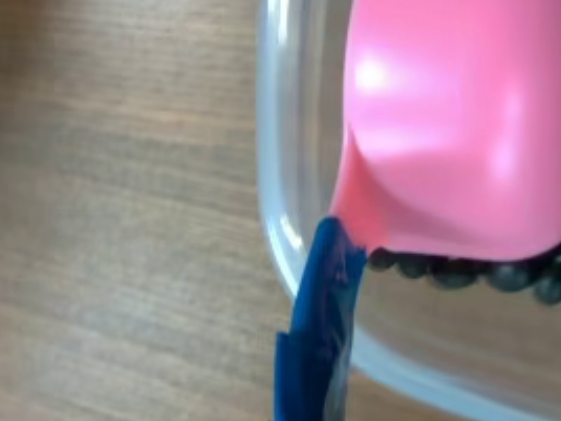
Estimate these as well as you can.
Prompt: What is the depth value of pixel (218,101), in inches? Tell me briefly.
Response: From the lens, pixel (218,101) is about 8.3 in away.

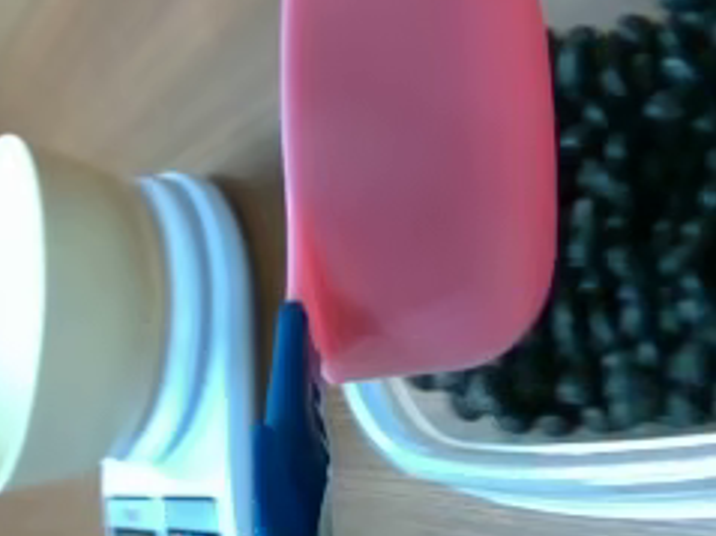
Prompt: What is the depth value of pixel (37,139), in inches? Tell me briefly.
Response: From the lens, pixel (37,139) is about 31.2 in away.

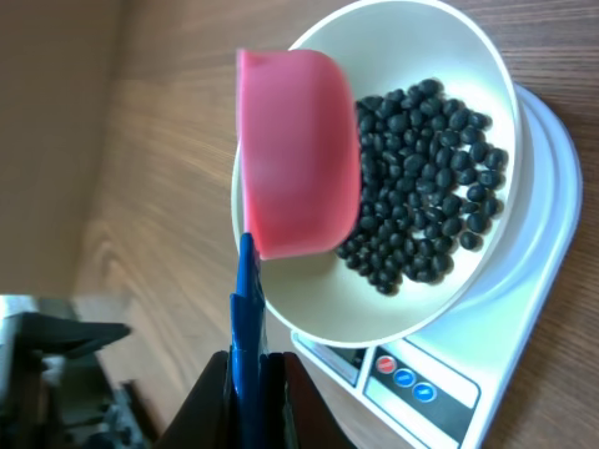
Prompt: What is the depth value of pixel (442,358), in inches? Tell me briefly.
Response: From the lens, pixel (442,358) is about 9.4 in away.

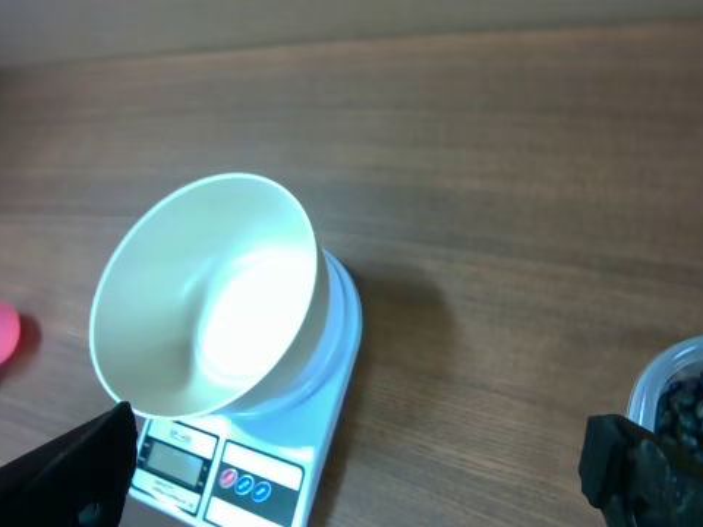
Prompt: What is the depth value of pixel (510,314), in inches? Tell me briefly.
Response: From the lens, pixel (510,314) is about 12.9 in away.

